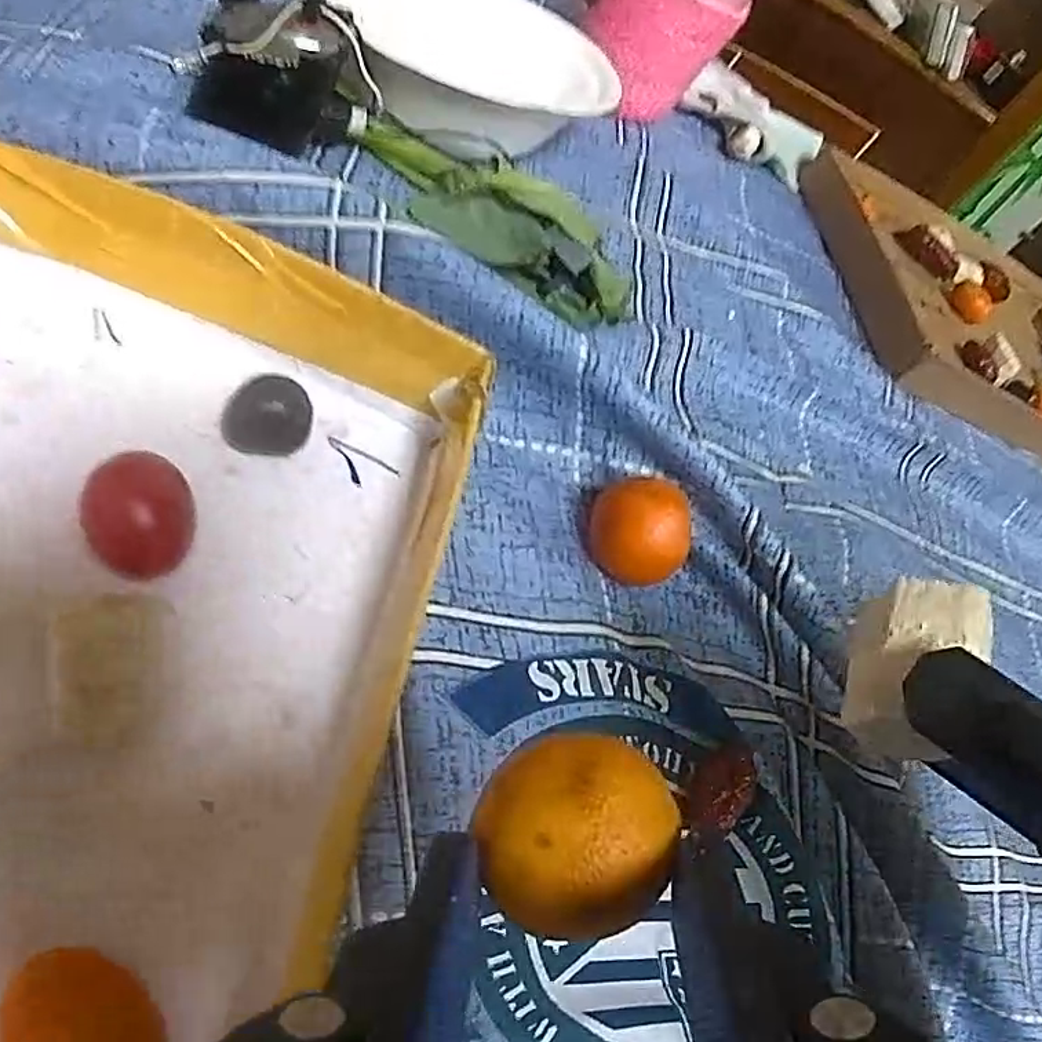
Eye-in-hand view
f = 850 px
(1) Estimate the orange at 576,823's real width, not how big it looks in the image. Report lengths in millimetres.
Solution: 31
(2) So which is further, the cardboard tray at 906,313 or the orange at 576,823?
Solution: cardboard tray
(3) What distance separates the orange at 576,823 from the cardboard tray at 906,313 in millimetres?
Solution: 419
